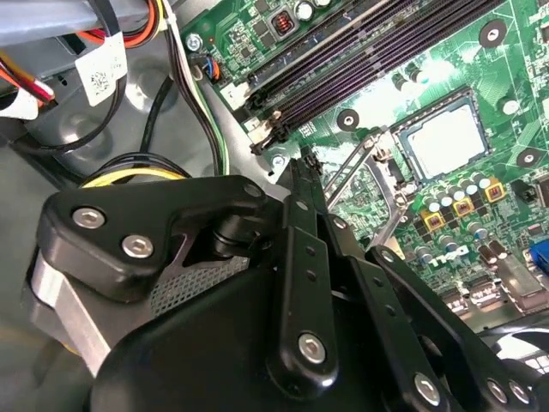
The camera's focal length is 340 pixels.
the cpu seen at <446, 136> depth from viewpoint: 17.7 cm
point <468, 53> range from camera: 16.1 cm
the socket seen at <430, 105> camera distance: 17.4 cm
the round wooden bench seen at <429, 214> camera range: no round wooden bench in this image
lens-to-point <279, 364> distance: 6.0 cm
